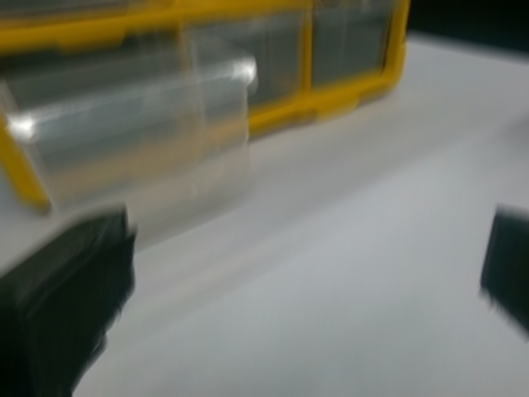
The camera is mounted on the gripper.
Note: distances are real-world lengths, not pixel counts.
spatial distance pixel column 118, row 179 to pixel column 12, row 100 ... 7.6 centimetres
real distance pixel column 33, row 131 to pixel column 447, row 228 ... 23.8 centimetres
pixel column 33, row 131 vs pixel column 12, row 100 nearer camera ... Pixel column 33, row 131
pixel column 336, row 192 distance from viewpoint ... 27.3 centimetres
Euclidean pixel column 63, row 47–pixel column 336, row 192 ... 20.8 centimetres
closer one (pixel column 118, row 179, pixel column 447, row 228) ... Pixel column 118, row 179
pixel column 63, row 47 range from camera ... 22.8 centimetres
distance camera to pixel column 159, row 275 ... 21.6 centimetres
